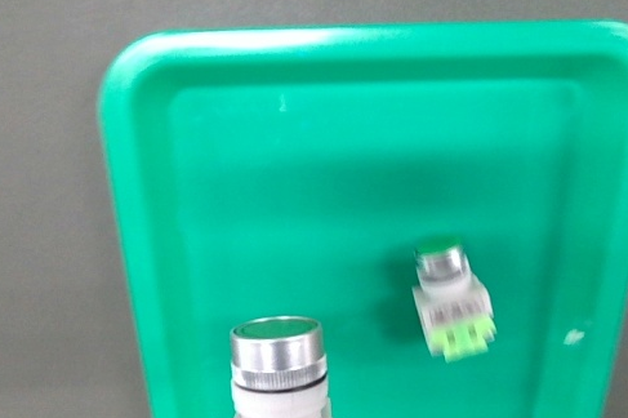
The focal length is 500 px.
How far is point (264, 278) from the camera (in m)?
0.292
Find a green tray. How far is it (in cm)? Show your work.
Position in the image: (284, 160)
Edges: (114, 194), (627, 290)
Apparent size = √((627 − 114)² + (290 − 194)²) = 522 px
Real size ≈ 27.1 cm
Distance = focal length × real size / apparent size = 500 × 27.1 / 522 = 26.0 cm
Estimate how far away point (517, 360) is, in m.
0.312
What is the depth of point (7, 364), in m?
0.313
